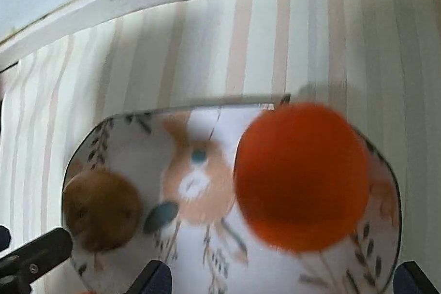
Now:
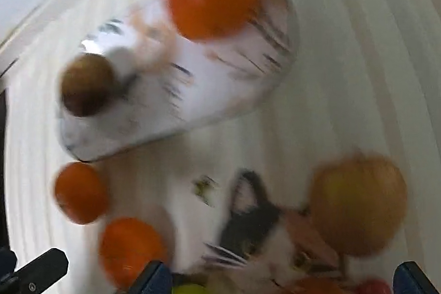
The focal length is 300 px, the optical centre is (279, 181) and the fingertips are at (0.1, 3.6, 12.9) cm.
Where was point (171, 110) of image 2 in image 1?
[215, 286]
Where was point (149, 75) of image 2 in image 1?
[187, 219]
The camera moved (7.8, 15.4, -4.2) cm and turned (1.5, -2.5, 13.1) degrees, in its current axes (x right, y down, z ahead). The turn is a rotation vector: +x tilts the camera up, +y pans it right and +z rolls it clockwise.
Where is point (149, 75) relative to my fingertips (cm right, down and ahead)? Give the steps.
Match in image 1: (187, 219)
Lens distortion: too large to triangulate
Depth by eye ≈ 26.1 cm
Right of the camera ≈ -12.8 cm
Down from the camera ≈ -10.4 cm
From the fingertips = (right, down, depth) - fingertips = (-12.8, -10.4, 26.1) - (0.1, 3.6, 12.9) = (-12.9, -14.0, 13.2) cm
If I closed now, would that point be between the fingertips? no
